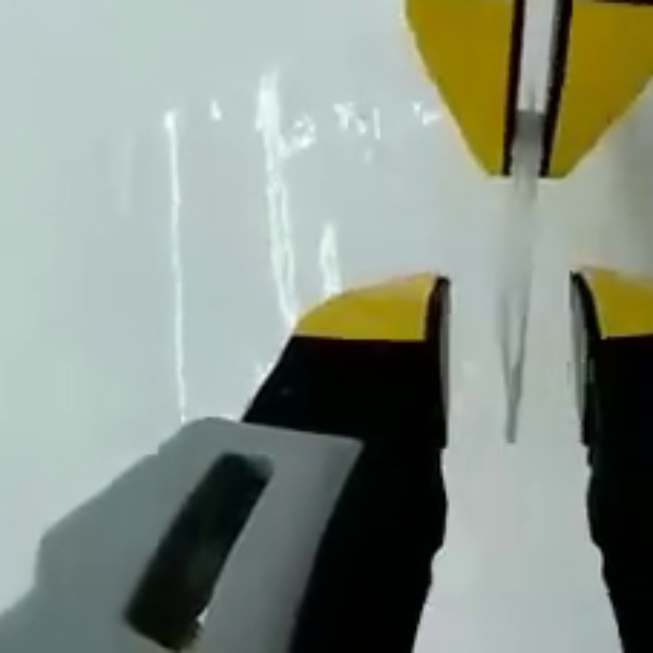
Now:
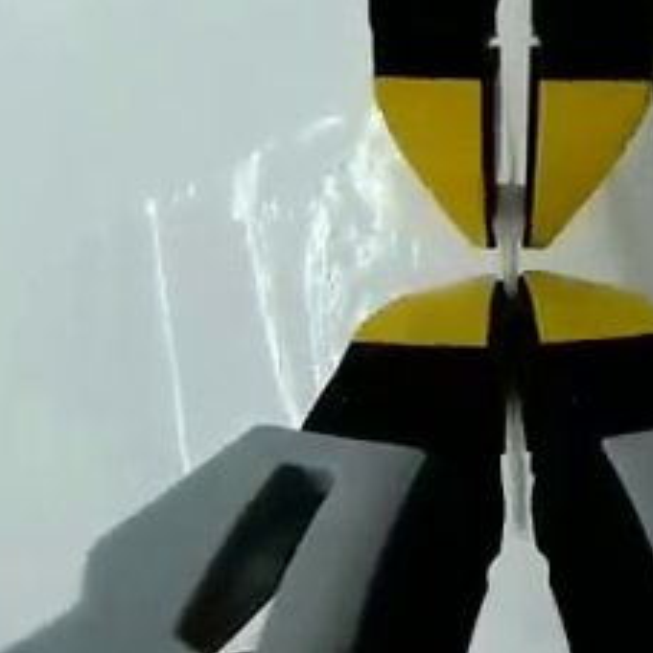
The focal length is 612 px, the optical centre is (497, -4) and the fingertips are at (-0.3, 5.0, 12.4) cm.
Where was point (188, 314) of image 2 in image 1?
[197, 245]
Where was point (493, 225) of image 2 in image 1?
[510, 152]
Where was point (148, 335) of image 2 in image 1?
[154, 264]
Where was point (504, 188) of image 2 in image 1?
[524, 114]
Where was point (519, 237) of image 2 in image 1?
[536, 166]
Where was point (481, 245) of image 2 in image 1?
[496, 173]
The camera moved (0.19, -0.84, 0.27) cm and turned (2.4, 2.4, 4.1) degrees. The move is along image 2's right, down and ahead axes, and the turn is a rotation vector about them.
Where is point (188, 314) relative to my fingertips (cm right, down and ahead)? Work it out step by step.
Same point in image 1: (197, 245)
Lens distortion: too large to triangulate
Estimated depth ≈ 20.1 cm
Right of the camera ≈ -12.6 cm
Down from the camera ≈ 13.0 cm
From the fingertips = (right, down, depth) - fingertips = (-12.6, 13.0, 20.1) - (-0.3, 5.0, 12.4) = (-12.3, 8.0, 7.7) cm
Between the fingers? no
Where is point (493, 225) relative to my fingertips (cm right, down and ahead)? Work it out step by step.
Same point in image 1: (510, 152)
Lens distortion: too large to triangulate
Estimated depth ≈ 13.3 cm
Right of the camera ≈ -0.1 cm
Down from the camera ≈ 5.2 cm
From the fingertips = (right, down, depth) - fingertips = (-0.1, 5.2, 13.3) - (-0.3, 5.0, 12.4) = (0.2, 0.2, 0.9) cm
Between the fingers? maybe
